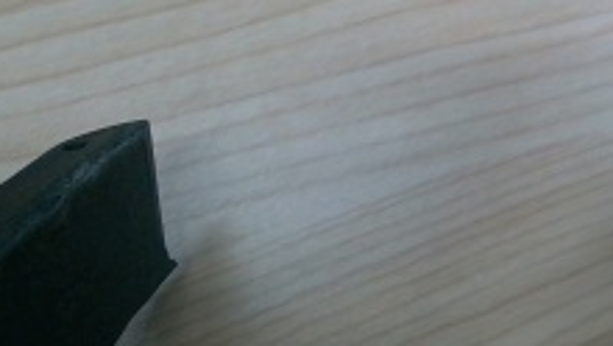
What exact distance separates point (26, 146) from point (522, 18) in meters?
0.100

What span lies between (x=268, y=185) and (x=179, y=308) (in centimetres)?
2.6

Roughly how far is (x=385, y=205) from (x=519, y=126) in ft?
0.096

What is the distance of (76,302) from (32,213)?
1.3 cm

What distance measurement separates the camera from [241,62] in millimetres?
124

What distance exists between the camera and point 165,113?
122mm

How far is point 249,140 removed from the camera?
0.118 meters

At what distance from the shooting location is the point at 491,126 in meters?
0.110

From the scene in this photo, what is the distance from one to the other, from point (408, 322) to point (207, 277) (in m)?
0.036

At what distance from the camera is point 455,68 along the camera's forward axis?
116 mm

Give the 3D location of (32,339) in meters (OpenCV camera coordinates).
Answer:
(-0.028, 0.017, 0.069)

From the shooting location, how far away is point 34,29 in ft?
0.437

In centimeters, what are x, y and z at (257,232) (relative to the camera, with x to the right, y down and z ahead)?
(-0.8, 1.0, 11.1)

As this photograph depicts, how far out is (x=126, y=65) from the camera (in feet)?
0.417

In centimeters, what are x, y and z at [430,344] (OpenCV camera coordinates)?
(2.1, 2.8, 10.0)

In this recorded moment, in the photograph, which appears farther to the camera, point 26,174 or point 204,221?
point 204,221

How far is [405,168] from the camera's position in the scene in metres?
0.111

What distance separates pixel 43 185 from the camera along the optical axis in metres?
0.074

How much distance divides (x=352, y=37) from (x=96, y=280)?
69mm

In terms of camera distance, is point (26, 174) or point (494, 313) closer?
point (26, 174)
